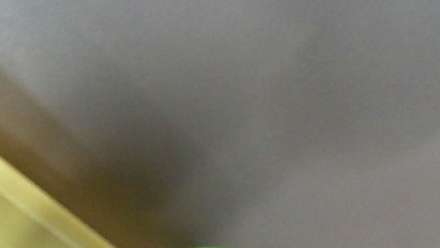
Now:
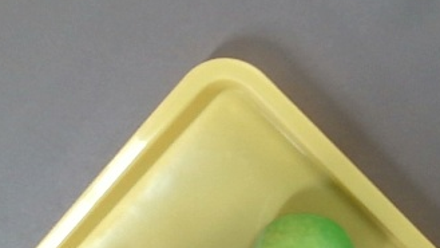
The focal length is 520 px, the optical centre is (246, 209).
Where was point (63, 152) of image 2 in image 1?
out of view
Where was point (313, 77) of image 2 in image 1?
out of view
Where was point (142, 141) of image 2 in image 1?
out of view
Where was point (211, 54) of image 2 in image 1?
out of view
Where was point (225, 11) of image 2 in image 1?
out of view
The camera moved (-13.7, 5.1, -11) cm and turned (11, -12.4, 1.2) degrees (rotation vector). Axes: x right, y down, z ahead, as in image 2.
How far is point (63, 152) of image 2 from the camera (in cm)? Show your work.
In image 1: out of view, so can't triangulate
Estimated depth ≈ 40.4 cm
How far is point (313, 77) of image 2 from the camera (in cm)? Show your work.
In image 1: out of view, so can't triangulate
Estimated depth ≈ 35.9 cm
